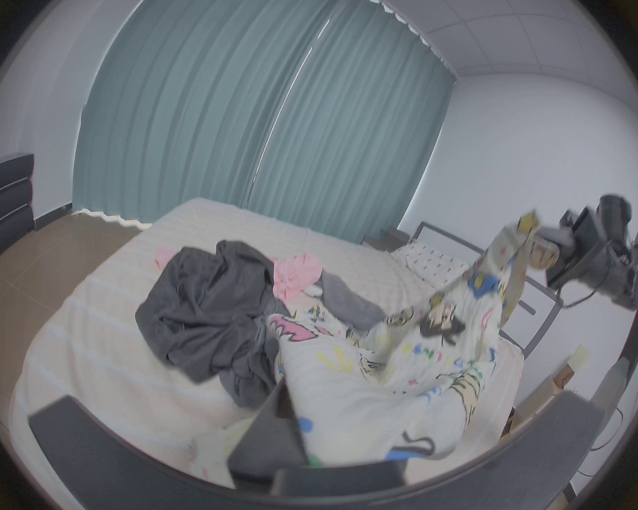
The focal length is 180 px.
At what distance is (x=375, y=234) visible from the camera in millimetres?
2006

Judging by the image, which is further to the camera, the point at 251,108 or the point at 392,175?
the point at 392,175

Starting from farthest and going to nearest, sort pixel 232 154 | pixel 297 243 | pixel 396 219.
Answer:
pixel 396 219 > pixel 232 154 > pixel 297 243

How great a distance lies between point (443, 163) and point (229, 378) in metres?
2.332

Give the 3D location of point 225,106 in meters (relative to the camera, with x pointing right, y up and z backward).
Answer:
(-0.673, 1.072, -0.962)

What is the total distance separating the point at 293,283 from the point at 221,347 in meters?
0.303

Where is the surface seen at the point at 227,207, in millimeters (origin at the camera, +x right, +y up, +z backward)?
(-575, 300, -1033)

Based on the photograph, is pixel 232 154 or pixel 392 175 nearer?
pixel 232 154

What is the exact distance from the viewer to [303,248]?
88.5 centimetres

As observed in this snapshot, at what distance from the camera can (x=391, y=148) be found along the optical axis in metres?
1.563

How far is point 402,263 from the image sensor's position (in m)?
1.507

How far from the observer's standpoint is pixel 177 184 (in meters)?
1.101

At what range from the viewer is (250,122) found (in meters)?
1.076

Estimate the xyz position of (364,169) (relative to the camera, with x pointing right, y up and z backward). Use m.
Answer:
(0.433, 0.814, -1.582)

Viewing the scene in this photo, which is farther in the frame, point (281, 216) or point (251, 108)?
point (281, 216)

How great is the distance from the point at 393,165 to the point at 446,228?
82.7 centimetres

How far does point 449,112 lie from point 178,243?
2798 mm

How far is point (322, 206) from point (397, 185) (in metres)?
0.905

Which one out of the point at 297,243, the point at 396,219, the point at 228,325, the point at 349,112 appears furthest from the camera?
the point at 396,219

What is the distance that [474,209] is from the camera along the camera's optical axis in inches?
49.59

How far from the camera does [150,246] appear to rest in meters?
0.396

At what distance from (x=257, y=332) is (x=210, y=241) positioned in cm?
46.2

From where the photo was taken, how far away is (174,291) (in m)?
0.275
